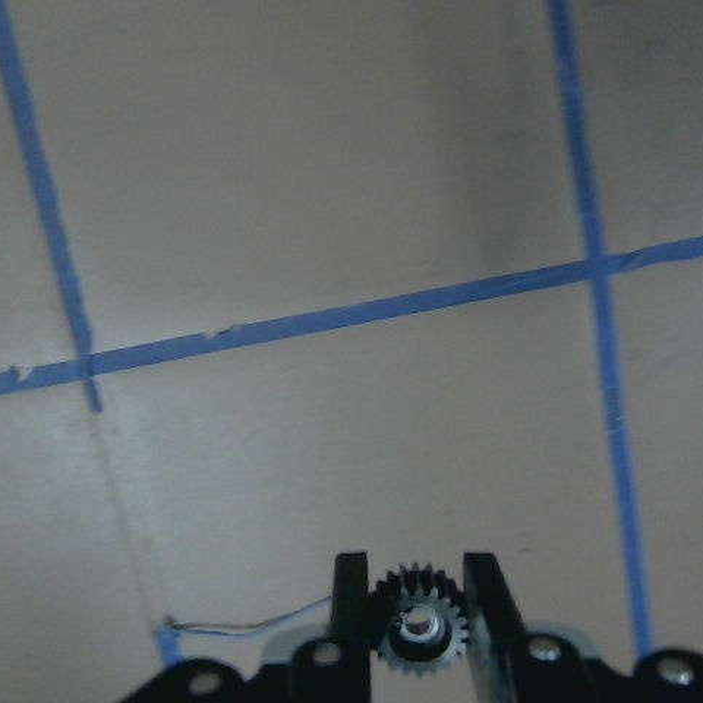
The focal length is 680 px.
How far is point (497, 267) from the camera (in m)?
0.330
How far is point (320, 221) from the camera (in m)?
0.318
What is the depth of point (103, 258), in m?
0.311
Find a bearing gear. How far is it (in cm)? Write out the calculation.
Position in the image: (425, 637)
Edge pixels: (419, 568), (424, 671)
Span in the image = √((424 - 419)² + (671 - 568)²) = 103 px
Physical span ≈ 2.2 cm
Distance from the camera = focal length × physical span / span in the image = 680 × 2.2 / 103 = 14.5 cm
